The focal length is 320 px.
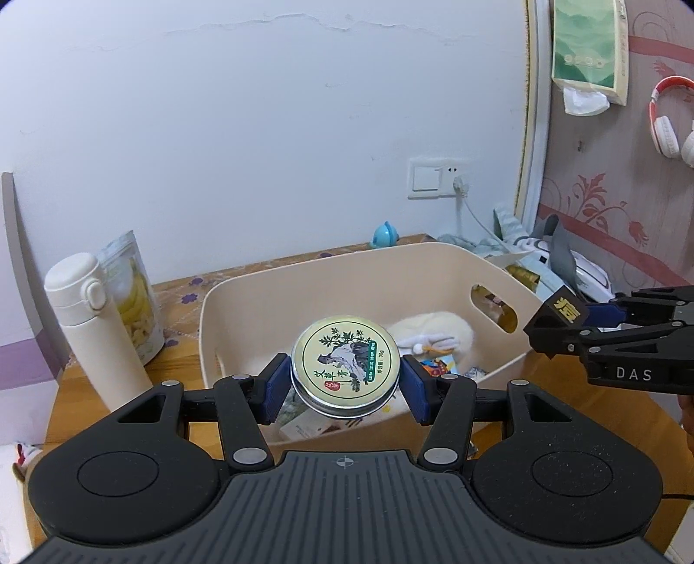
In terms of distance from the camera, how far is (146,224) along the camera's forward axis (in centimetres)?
48.1

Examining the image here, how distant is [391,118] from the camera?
1.880 ft

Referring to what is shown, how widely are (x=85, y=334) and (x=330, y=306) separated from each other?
263mm

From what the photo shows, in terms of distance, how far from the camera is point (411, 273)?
0.391 meters

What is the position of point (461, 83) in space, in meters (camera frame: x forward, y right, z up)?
(0.589, 0.258, 0.451)

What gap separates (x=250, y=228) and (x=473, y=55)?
0.626m

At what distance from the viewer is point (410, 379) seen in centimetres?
12.5

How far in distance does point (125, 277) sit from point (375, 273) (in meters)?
0.306

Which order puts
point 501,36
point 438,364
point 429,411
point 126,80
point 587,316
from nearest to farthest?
point 429,411 < point 587,316 < point 438,364 < point 126,80 < point 501,36

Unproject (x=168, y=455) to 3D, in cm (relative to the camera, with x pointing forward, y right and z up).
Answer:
(5.5, -3.8, -3.7)

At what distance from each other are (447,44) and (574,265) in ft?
1.740

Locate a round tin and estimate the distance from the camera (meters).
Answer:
(345, 367), 0.139 meters

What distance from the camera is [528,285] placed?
0.411 meters

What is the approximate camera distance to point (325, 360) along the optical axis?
0.141 meters

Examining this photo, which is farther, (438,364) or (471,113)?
(471,113)

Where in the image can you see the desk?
[70,399]

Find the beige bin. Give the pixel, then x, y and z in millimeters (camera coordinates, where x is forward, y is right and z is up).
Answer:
[330, 278], at (354, -17, 8)

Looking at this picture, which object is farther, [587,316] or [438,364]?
[438,364]

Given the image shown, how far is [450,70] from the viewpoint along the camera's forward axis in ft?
1.849

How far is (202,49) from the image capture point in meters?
0.381
